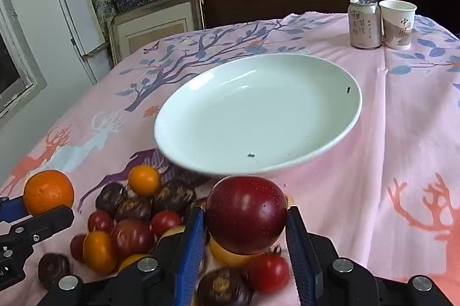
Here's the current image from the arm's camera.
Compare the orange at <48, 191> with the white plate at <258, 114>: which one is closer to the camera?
orange

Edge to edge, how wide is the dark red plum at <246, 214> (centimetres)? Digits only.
3.6

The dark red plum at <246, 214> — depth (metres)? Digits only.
0.111

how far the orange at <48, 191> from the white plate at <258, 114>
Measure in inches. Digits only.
10.2

